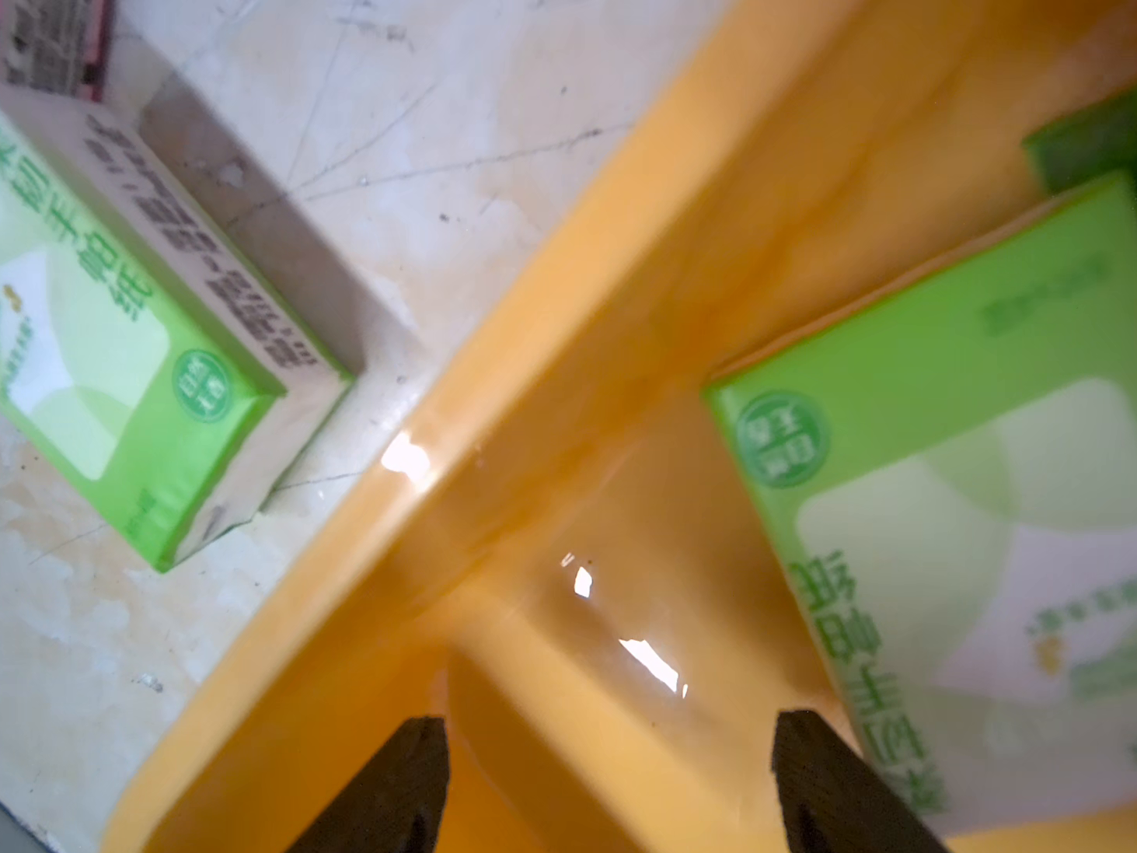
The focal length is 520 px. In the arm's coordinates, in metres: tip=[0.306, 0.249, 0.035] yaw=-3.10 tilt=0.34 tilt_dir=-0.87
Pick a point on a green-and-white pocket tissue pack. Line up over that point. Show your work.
Green-and-white pocket tissue pack: at (94, 302)
Where the gripper would land: (629, 673)
Gap right in the image ≈ -0.097 m
Gap up in the image ≈ 0.075 m
Image right, in the arm's axes = (cos(yaw), sin(yaw)) = (cos(-3.10), sin(-3.10)) = (-0.999, -0.042)
Image up, in the arm's axes = (-sin(yaw), cos(yaw)) = (0.042, -0.999)
Move = gap right × image right + gap up × image up = -0.097 × (-0.999, -0.042) + 0.075 × (0.042, -0.999) = (0.100, -0.071) m
New position = tip + move = (0.306, 0.249) + (0.100, -0.071) = (0.406, 0.178) m
Length of the move = √(0.100² + (-0.071)²) = 0.123 m
Lined up to begin with (within 0.02 m)? 0.123 ≥ 0.02, so no
